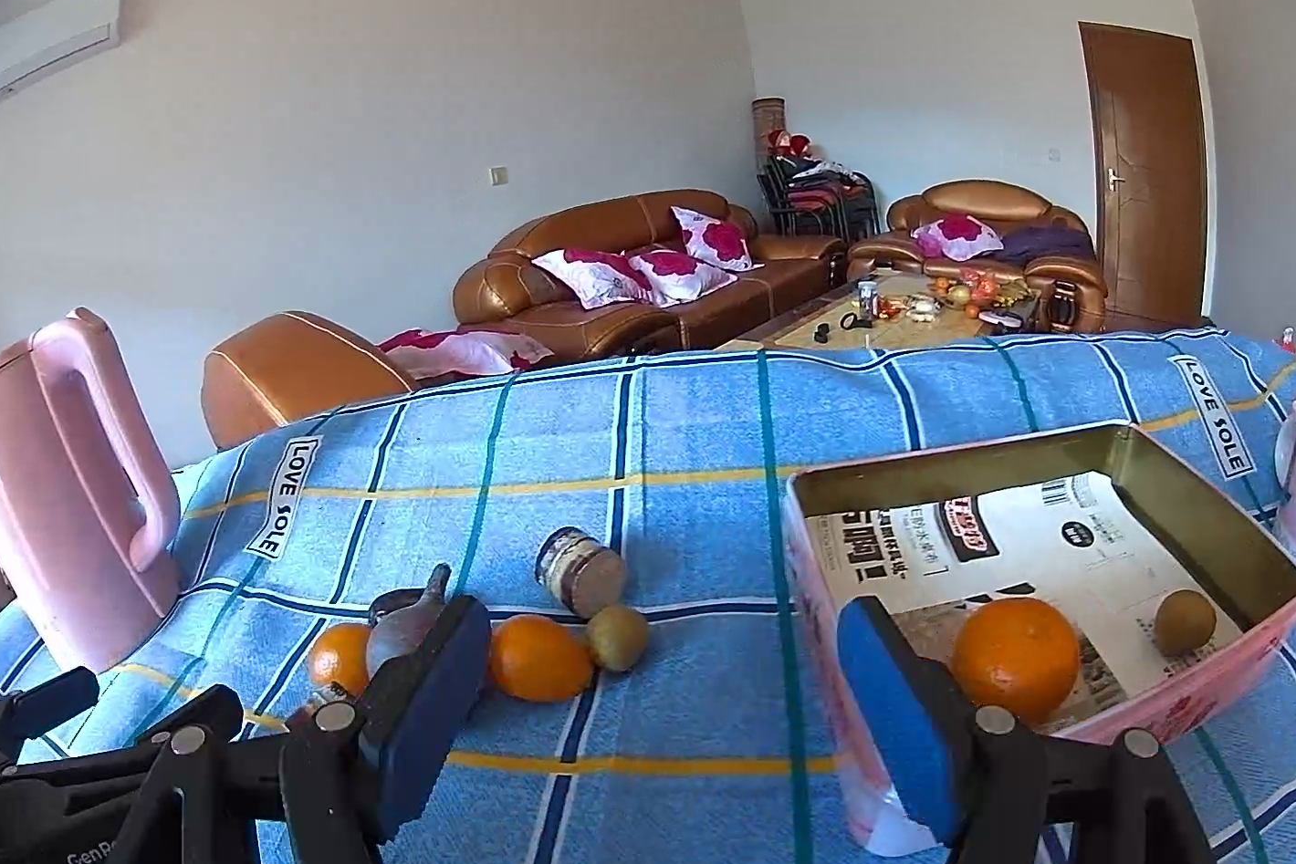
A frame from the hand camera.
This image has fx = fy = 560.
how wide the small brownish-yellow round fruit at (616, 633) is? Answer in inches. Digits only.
0.9
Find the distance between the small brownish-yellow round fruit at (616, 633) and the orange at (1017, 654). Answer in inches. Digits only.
5.6
